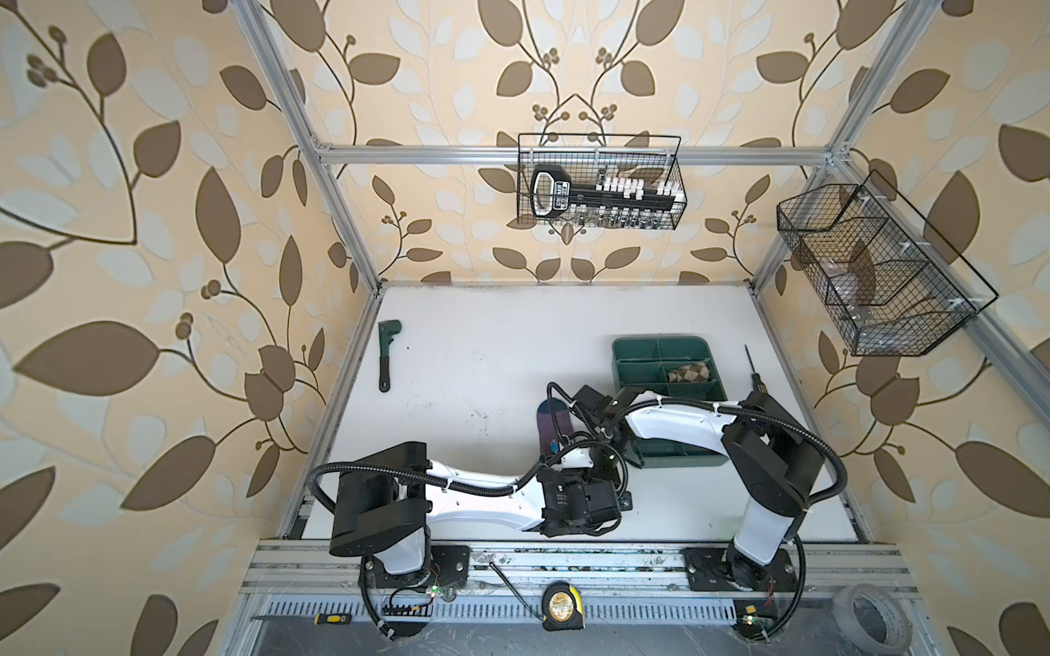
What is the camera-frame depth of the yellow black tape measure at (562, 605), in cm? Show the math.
Edge pixels: (541, 606), (583, 604)
True size ~ 7.1 cm
Size in the image = sqrt((583 - 541)**2 + (606 - 604)**2) = 42 px
Focal length ~ 400 px
Distance = focal length * true size / size in the image = 400 * 7.1 / 42 = 67.6 cm
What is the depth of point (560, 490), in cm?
57.7
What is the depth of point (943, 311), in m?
0.650
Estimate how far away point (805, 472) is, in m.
0.478
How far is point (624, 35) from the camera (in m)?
0.767
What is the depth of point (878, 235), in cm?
77.8
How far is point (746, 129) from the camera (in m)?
0.906
